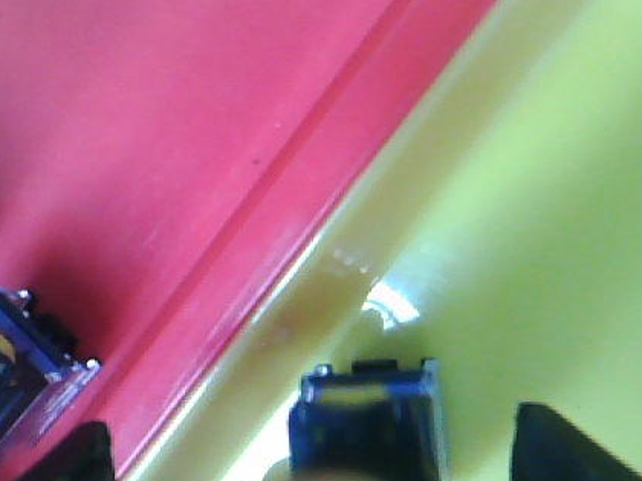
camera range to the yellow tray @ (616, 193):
7 inches
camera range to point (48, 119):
8 inches
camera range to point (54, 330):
7 inches
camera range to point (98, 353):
7 inches
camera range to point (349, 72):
6 inches
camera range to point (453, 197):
7 inches
